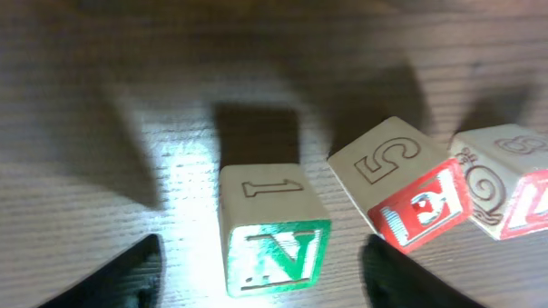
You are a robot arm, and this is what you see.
[request] After rotating the picture half a turn, is the small wooden cube located at [274, 219] on the right or left of the red-lettered cube located at [500, 152]?
[reply] right
[request] Which way should I push the small wooden cube located at [274, 219] to get it farther from the red-lettered cube located at [500, 152]: left or right, from the camera's view?
[reply] left
